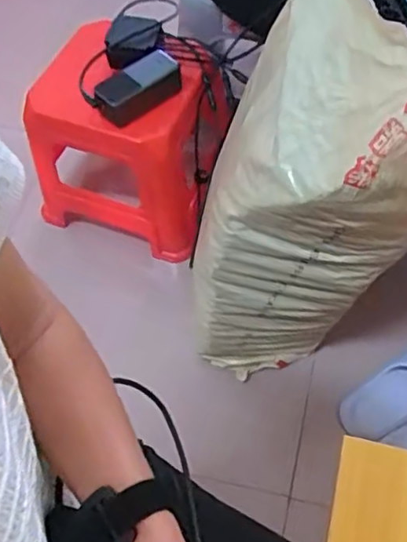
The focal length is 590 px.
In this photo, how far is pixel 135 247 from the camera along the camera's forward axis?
1.121 meters

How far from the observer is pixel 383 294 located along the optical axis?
1.139 m

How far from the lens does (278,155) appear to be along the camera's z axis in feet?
1.949

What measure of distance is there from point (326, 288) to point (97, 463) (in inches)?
18.02

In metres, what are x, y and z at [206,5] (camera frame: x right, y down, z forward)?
(0.007, -0.446, 0.996)

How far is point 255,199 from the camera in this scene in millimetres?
637

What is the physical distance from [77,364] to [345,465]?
0.202 meters

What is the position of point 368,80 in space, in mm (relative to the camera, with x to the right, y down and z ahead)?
(148, -170, 515)

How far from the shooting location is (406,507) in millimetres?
400

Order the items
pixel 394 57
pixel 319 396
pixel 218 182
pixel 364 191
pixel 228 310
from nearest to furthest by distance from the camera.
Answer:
pixel 394 57 → pixel 364 191 → pixel 218 182 → pixel 228 310 → pixel 319 396

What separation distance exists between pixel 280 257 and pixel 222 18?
490 mm

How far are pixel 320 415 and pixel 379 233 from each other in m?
0.463

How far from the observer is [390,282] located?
1136 millimetres

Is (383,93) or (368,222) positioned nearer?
(383,93)

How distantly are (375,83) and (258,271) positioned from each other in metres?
0.310

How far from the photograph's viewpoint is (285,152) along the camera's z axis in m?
0.590

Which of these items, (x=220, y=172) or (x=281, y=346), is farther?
(x=281, y=346)

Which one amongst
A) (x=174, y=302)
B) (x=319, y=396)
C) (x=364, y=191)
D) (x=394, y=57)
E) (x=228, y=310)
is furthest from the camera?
(x=174, y=302)

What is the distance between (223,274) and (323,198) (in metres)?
0.246

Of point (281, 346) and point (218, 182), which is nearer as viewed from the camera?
point (218, 182)

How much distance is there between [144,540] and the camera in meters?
0.326

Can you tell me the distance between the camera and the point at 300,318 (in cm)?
84.4

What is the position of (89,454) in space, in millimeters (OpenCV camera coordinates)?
(-67, 110, 366)
